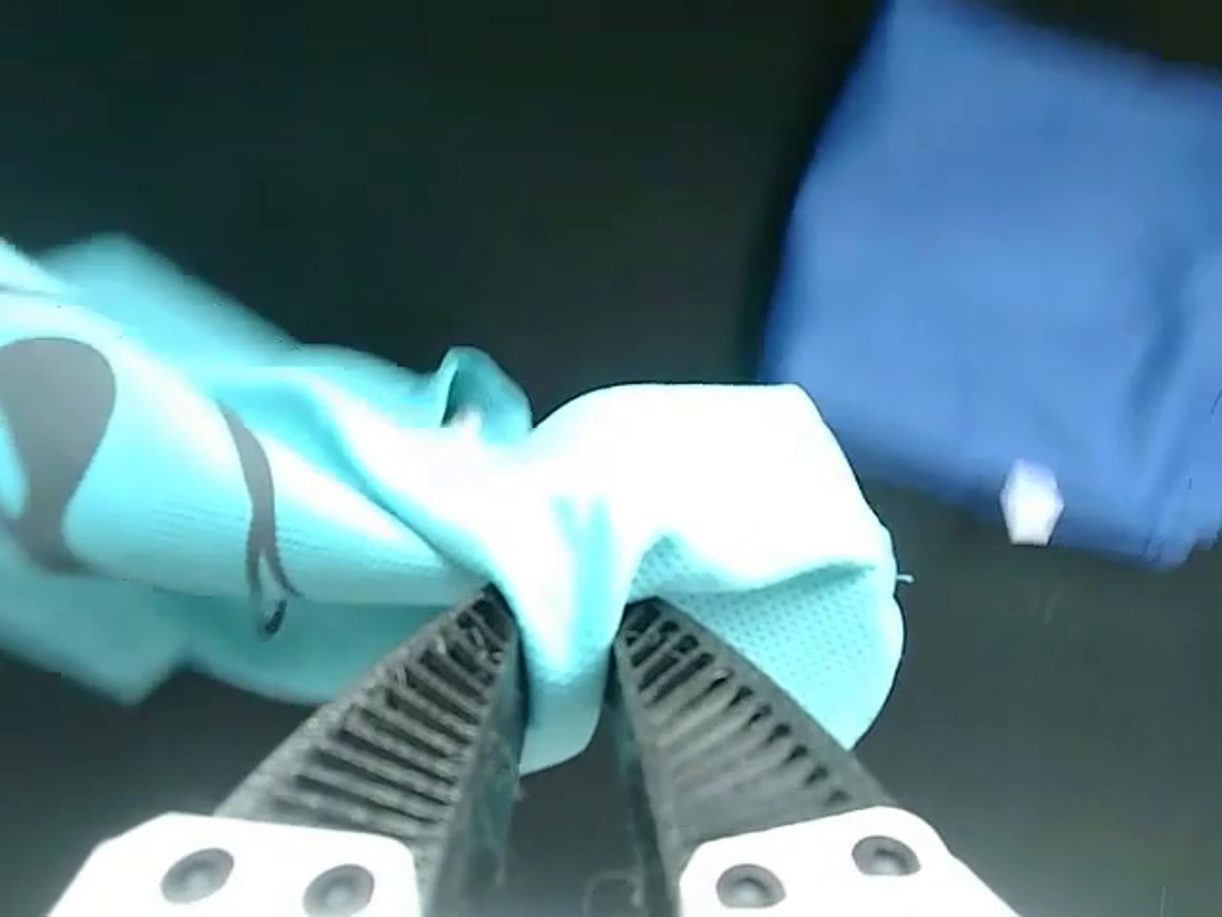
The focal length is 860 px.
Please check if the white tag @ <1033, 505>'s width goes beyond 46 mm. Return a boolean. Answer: false
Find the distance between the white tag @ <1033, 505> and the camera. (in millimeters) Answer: I'd say 303 mm.
